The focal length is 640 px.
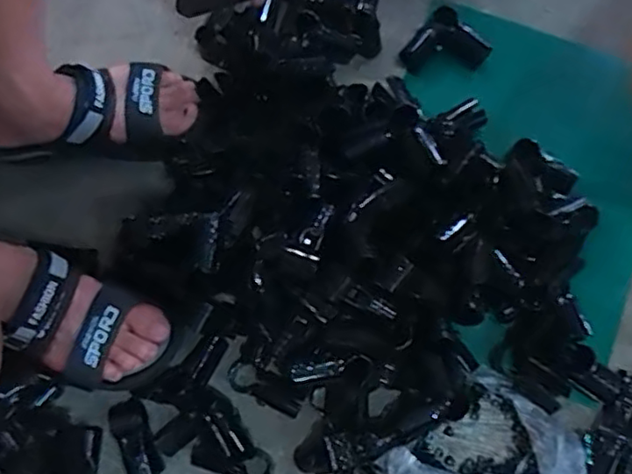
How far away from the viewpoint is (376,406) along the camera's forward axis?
2.170 ft

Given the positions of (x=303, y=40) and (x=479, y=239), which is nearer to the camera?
(x=479, y=239)

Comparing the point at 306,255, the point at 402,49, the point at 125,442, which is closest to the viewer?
the point at 306,255

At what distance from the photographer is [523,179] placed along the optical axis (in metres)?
0.656

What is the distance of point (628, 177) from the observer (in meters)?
0.739

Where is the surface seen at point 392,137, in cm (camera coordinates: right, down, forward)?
(7.5, -9.7, 62.3)

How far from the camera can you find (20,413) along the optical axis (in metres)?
0.628

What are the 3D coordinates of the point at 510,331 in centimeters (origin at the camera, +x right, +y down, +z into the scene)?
(20.9, 10.2, 67.7)

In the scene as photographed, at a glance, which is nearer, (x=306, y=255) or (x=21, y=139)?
(x=306, y=255)

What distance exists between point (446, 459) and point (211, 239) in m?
0.334

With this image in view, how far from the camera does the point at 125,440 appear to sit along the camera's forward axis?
2.152 feet

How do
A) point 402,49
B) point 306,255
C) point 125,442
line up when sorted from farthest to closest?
point 402,49 > point 125,442 > point 306,255

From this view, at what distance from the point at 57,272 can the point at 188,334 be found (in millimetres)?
146

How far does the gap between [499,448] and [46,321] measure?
48.0cm

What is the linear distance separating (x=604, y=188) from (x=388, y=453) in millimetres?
404

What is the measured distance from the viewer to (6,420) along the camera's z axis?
618mm

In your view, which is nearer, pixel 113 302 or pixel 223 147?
pixel 113 302

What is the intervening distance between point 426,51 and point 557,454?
18.64 inches

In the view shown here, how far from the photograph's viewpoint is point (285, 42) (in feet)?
2.306

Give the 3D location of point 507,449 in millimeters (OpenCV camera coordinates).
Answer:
(201, 223, 661)

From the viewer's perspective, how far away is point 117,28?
0.773 m

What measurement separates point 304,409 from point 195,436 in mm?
116

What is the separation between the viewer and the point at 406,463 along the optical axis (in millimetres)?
613
